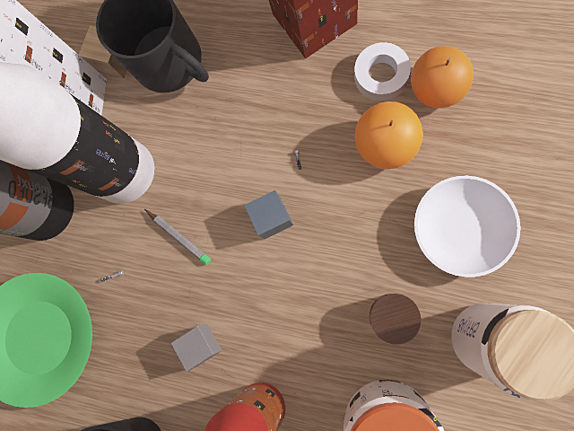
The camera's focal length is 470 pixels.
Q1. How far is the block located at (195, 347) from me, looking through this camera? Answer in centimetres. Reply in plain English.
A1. Maybe 47.2 centimetres.

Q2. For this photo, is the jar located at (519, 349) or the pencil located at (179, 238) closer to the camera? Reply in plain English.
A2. The jar.

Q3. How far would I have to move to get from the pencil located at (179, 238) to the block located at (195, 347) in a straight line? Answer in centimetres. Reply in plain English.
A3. Around 11.9 centimetres, point to point.

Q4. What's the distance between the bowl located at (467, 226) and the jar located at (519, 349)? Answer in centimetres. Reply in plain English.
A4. Looks like 17.2 centimetres.

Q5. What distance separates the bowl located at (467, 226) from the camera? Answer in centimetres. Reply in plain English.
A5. The bowl located at (467, 226) sits about 48.2 centimetres away.

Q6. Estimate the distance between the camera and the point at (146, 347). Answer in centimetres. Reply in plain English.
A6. Close to 51.3 centimetres.

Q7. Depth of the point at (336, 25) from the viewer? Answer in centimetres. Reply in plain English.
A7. I'd estimate 51.7 centimetres.

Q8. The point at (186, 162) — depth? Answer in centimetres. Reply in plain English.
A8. I'd say 54.1 centimetres.

